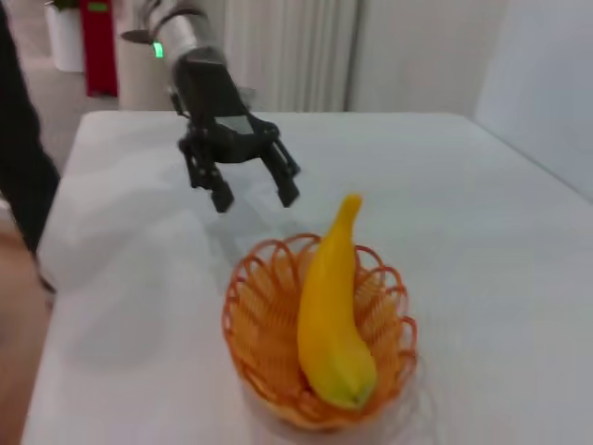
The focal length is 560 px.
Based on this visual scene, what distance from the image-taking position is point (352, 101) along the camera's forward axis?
61.03 inches

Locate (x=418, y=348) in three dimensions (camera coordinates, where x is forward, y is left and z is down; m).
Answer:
(0.413, -0.085, 0.091)

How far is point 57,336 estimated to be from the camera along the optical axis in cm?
39.4

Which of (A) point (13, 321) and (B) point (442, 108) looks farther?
(A) point (13, 321)

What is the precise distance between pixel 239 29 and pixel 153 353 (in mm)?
1287

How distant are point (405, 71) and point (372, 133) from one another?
0.433 m

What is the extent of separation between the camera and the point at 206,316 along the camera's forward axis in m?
0.425

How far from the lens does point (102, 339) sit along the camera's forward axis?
39.5 centimetres

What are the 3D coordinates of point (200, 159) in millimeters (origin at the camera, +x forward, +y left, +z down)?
(460, 83, -52)

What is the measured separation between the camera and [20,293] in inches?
60.24

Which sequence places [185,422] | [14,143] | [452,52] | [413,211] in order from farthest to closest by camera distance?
[14,143] > [452,52] > [413,211] > [185,422]

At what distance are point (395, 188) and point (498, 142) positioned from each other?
260mm

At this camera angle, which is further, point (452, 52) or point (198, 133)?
point (452, 52)

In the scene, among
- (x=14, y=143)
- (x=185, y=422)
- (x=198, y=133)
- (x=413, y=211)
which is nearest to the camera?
(x=185, y=422)

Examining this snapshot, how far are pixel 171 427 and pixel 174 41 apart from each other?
0.335 metres

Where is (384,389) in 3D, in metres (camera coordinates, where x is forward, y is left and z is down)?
(0.346, -0.050, 0.102)

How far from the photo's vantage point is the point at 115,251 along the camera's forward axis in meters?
0.494

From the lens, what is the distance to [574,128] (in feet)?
2.290

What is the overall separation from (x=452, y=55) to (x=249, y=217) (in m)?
0.604

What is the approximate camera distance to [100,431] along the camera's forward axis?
0.326m

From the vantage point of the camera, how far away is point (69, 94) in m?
2.937

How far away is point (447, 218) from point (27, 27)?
4194 mm
